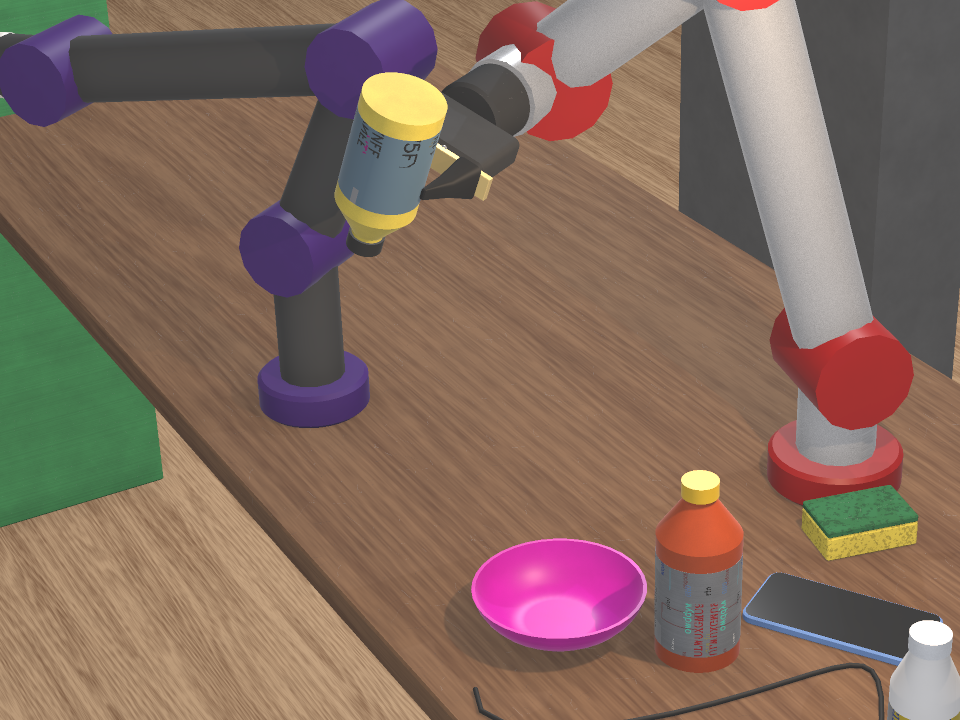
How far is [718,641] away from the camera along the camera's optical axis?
1.683 meters

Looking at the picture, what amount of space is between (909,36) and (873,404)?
1.108 m

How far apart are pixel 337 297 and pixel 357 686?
105.4cm

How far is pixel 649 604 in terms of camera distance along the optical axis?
177.9 centimetres

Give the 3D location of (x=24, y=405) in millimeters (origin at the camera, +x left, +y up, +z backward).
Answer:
(704, -70, -3275)

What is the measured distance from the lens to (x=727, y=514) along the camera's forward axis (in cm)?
165.9

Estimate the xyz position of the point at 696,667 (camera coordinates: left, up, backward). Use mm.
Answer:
(-173, -246, -1692)

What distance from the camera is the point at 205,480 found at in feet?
11.332

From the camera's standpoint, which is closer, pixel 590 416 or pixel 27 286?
pixel 590 416

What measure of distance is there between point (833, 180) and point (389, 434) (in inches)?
20.45

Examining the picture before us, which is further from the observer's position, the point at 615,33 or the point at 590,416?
the point at 590,416

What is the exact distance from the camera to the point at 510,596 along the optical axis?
1.779 meters

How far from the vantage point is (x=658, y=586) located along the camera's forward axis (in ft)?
5.519

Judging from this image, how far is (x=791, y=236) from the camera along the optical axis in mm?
1782

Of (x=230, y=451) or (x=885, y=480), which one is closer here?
(x=885, y=480)

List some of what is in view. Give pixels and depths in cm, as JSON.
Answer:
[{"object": "bottle", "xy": [698, 579], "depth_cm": 165.2}, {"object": "sponge", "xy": [859, 522], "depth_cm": 182.5}]

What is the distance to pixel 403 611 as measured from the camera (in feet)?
5.845

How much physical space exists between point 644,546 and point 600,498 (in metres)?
0.088
